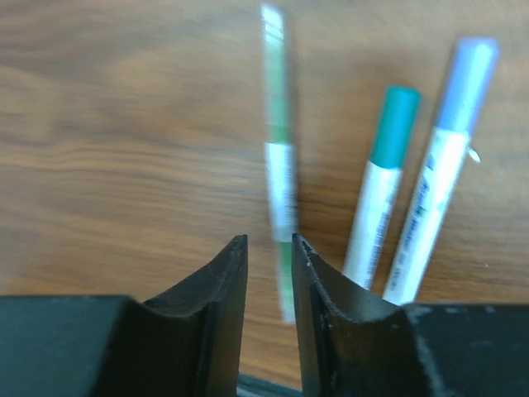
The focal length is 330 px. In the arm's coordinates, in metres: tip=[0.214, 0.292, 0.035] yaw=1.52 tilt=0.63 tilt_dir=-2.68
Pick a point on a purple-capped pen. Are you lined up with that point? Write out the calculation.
Purple-capped pen: at (476, 54)
Spot straight below the gripper: (278, 230)
Error right in the image ≈ 0.073 m
Error up in the image ≈ 0.079 m
Image right, in the arm's axes = (cos(yaw), sin(yaw)) = (cos(1.52), sin(1.52)) = (0.051, 0.999)
Image up, in the arm's axes = (-sin(yaw), cos(yaw)) = (-0.999, 0.051)
Move = error right × image right + error up × image up = 0.073 × (0.051, 0.999) + 0.079 × (-0.999, 0.051) = (-0.075, 0.077) m
New position = tip + move = (0.214, 0.292) + (-0.075, 0.077) = (0.139, 0.369) m
Length of the move = √((-0.075)² + 0.077²) = 0.107 m
Lined up (within 0.02 m)? 0.107 ≥ 0.02, so no
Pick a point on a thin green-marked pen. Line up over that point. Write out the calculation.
Thin green-marked pen: at (279, 148)
Spot straight below the gripper: (278, 230)
Error right in the image ≈ 0.000 m
Error up in the image ≈ 0.041 m
Image right, in the arm's axes = (cos(yaw), sin(yaw)) = (cos(1.52), sin(1.52)) = (0.051, 0.999)
Image up, in the arm's axes = (-sin(yaw), cos(yaw)) = (-0.999, 0.051)
Move = error right × image right + error up × image up = 0.000 × (0.051, 0.999) + 0.041 × (-0.999, 0.051) = (-0.041, 0.002) m
New position = tip + move = (0.214, 0.292) + (-0.041, 0.002) = (0.173, 0.294) m
Length of the move = √((-0.041)² + 0.002²) = 0.041 m
Lined up already (within 0.02 m)? 0.041 ≥ 0.02, so no
